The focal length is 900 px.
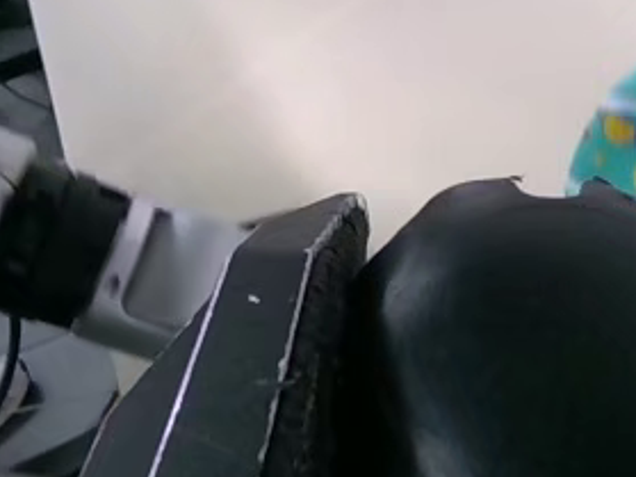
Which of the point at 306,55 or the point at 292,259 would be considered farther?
the point at 306,55

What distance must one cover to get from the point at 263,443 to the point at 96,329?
30.3 cm

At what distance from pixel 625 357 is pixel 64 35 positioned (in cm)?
63.6

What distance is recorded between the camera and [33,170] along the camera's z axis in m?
0.343

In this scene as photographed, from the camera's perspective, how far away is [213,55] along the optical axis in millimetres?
605

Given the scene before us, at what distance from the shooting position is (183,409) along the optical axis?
0.066 metres

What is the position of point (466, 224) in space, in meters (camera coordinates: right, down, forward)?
(0.014, -0.001, 0.081)

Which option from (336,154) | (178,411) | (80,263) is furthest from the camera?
(336,154)

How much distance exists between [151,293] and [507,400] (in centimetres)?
29.0

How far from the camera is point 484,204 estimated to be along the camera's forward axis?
8.4 centimetres

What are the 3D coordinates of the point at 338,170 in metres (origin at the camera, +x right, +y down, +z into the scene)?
(0.012, -0.039, 0.507)

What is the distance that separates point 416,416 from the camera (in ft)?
0.238

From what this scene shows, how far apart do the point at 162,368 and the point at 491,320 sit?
0.085ft

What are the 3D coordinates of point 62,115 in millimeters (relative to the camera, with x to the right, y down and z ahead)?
(-160, -79, 589)

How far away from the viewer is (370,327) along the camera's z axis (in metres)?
0.081

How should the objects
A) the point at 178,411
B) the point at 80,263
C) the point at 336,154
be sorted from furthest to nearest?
the point at 336,154 → the point at 80,263 → the point at 178,411

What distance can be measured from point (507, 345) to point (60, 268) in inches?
11.40

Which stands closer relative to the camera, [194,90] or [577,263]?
[577,263]

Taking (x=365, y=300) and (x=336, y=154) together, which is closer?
(x=365, y=300)

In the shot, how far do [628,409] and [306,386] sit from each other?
0.025 meters

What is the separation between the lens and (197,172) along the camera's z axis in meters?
0.528

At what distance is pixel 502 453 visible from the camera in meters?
0.068

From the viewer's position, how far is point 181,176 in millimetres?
527
